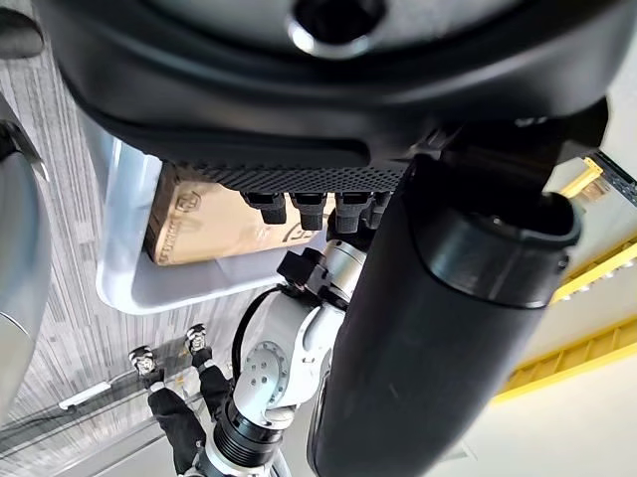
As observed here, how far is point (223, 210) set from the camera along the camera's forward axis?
33.9 cm

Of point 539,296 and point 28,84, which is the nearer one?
point 539,296

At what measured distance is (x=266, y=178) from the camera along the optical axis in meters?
0.088

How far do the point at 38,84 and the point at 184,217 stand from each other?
488 millimetres

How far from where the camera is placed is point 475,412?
0.063m

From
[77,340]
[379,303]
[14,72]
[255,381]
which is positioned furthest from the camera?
[77,340]

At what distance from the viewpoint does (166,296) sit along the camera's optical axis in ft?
1.142

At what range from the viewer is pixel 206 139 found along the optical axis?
0.184 feet

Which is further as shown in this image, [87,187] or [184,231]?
[87,187]

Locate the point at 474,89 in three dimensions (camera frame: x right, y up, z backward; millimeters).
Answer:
(20, 22, -42)

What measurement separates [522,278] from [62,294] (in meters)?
1.209

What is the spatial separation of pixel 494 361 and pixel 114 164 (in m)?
0.252

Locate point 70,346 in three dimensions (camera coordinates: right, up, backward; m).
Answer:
(-1.015, -0.369, -1.157)

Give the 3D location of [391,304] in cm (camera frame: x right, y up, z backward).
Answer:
(1.1, -1.0, -5.8)

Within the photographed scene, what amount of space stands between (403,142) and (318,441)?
0.272 feet

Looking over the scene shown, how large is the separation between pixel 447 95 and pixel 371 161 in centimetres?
2.1

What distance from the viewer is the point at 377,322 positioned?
0.200ft

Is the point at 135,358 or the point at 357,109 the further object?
the point at 135,358

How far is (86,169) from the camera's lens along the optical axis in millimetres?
661

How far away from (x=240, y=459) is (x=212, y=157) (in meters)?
0.306

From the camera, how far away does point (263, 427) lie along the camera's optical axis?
269 millimetres

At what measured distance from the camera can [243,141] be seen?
55mm

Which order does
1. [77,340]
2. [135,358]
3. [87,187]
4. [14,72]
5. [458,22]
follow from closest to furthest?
[458,22] → [14,72] → [87,187] → [77,340] → [135,358]
